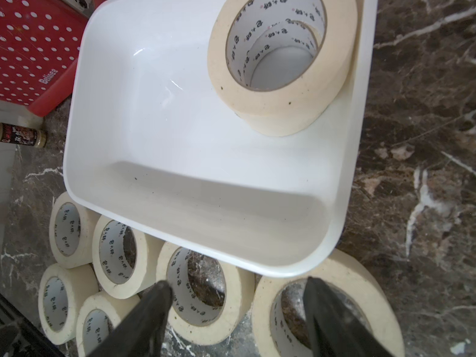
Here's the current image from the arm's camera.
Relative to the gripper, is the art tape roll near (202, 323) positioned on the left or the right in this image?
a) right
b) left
b

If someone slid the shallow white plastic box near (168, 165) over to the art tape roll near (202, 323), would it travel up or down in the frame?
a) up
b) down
b

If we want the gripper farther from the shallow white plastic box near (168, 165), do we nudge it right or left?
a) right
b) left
a

